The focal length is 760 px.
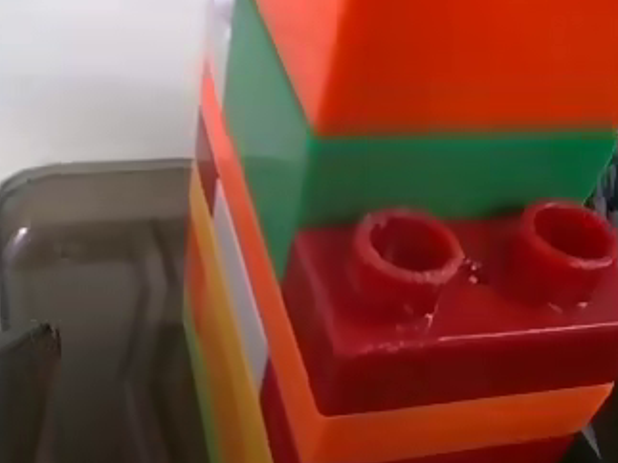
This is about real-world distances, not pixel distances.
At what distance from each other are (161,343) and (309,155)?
0.260ft

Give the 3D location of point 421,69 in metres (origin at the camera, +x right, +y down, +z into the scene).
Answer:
(0.009, -0.013, 0.063)

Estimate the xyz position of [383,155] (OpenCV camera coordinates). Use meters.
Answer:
(0.006, -0.007, 0.068)

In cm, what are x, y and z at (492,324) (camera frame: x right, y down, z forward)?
(1.5, 0.8, 6.5)

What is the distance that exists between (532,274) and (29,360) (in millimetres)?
58

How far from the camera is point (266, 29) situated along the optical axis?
0.250ft

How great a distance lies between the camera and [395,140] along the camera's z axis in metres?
0.067

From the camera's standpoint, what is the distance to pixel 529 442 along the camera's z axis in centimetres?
7.7

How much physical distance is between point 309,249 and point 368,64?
0.017 m

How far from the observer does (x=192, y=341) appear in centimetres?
12.9

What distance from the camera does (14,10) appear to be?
0.789ft

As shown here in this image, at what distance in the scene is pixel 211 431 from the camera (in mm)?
115

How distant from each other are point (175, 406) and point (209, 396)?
13mm

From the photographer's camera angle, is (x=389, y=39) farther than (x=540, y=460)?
No

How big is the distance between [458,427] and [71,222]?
0.106m

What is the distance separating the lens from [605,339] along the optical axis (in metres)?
0.067

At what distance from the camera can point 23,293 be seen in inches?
5.47

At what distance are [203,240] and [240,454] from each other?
1.27 inches

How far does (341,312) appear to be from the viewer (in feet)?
0.206
